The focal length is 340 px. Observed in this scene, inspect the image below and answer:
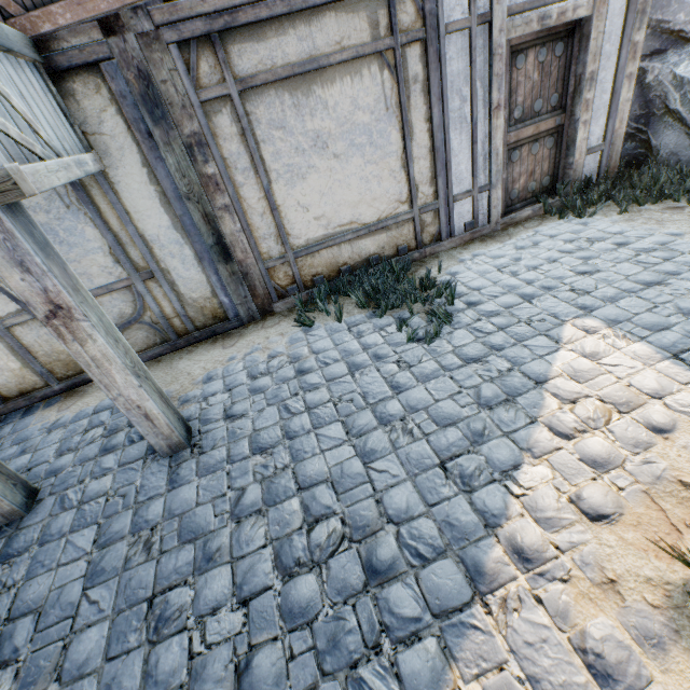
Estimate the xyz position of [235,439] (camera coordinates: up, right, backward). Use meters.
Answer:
(-0.82, -0.95, -3.01)

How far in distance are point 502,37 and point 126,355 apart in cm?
505

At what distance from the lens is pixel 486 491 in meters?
2.15

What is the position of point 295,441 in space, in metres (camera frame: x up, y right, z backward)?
(-0.79, -0.40, -2.83)

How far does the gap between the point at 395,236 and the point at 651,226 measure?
310cm

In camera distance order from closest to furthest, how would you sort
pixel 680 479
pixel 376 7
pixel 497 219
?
pixel 680 479, pixel 376 7, pixel 497 219

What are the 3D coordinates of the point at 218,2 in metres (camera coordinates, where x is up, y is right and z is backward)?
(3.02, -1.12, -3.04)

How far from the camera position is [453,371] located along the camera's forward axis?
304cm

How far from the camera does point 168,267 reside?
4.01 metres

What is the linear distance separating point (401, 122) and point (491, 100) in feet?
3.84

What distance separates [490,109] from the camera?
4.24 meters

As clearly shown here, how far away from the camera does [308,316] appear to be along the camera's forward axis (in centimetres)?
443

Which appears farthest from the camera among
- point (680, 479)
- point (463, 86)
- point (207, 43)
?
point (463, 86)

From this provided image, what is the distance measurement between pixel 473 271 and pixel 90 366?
4.08 metres

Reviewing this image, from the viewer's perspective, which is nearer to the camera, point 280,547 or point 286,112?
point 280,547

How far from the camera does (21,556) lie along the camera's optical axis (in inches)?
101

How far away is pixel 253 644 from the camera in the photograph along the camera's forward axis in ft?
5.93

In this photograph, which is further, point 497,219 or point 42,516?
point 497,219

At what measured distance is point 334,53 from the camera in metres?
3.49

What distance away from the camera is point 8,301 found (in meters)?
3.68

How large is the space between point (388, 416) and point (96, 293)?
353 cm

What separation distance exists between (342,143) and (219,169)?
1406 millimetres

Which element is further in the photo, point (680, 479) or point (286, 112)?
point (286, 112)
